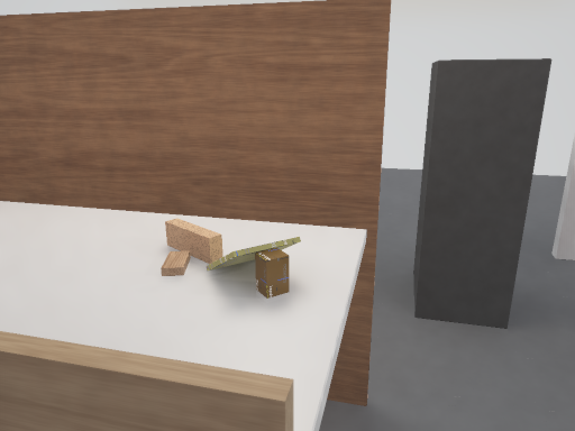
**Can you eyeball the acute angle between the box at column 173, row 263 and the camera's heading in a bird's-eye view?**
Around 3 degrees

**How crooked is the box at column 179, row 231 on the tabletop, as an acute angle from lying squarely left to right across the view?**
Around 43 degrees

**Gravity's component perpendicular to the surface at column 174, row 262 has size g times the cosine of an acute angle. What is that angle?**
Around 1 degree

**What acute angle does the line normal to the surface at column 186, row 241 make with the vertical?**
Around 90 degrees

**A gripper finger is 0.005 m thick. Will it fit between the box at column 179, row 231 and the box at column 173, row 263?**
Yes

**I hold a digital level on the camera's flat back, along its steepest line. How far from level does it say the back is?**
Around 72 degrees

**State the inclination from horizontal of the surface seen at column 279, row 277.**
Around 90 degrees

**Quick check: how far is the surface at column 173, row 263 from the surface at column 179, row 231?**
Around 0.096 m

